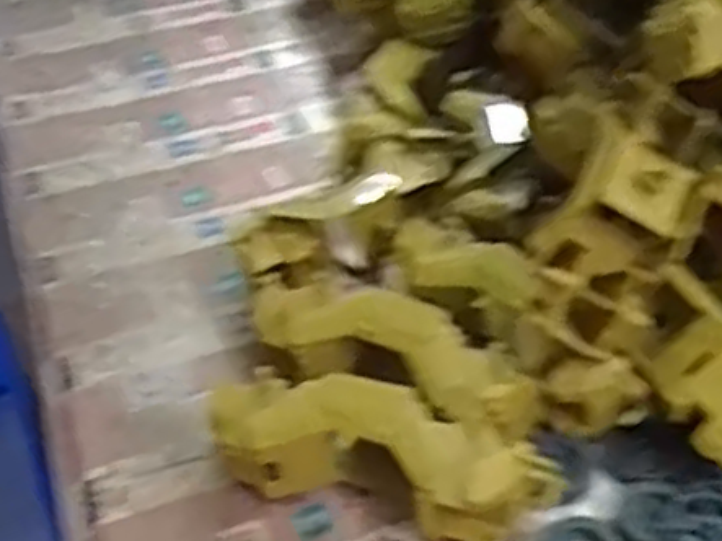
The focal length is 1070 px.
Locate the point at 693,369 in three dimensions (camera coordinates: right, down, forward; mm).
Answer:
(162, 48, 513)

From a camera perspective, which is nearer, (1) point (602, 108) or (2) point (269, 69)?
(1) point (602, 108)

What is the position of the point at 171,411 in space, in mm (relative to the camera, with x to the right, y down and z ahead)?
(-105, 79, 611)

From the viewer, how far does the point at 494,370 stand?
1.797 feet

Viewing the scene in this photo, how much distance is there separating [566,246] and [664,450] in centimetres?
12.0

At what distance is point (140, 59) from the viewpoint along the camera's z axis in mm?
925

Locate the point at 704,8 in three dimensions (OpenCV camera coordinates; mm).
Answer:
(163, -124, 500)

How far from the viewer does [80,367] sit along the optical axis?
2.148ft

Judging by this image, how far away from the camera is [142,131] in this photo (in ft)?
2.757

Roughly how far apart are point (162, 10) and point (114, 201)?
11.02 inches

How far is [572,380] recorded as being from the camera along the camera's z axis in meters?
0.534

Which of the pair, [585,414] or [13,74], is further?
[13,74]

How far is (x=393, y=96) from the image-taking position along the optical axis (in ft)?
2.483

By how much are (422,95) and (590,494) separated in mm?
352

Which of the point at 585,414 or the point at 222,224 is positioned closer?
the point at 585,414

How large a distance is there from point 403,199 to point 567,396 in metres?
0.198

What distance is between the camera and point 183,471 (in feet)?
1.917

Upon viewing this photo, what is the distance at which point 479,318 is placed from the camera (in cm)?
61.2

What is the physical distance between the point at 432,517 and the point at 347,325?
11.8 centimetres

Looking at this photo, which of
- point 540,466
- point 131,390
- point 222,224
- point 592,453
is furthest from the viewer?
point 222,224

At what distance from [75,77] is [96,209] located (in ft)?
0.650

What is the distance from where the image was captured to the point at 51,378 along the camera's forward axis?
65.2cm

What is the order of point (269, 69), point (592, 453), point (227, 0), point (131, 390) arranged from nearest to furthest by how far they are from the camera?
point (592, 453)
point (131, 390)
point (269, 69)
point (227, 0)
